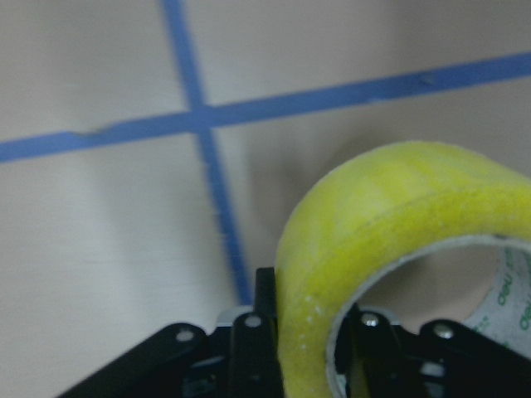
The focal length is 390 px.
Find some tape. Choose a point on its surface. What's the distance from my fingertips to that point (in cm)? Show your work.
Where the fingertips would meet: at (300, 291), depth ≈ 15.9 cm
Tape: at (406, 201), depth ≈ 9.9 cm
Forward = object depth − fingertip depth = 9.9 − 15.9 = -6.0 cm
Right of the fingertips ≈ 2.3 cm
Down from the fingertips ≈ -3.8 cm
Straight-line distance = √(forward² + right² + down²) = √((-6.0)² + 2.3² + (-3.8)²) = 7.5 cm
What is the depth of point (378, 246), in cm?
10.2
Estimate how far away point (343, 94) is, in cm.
17.4
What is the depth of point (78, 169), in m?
0.192
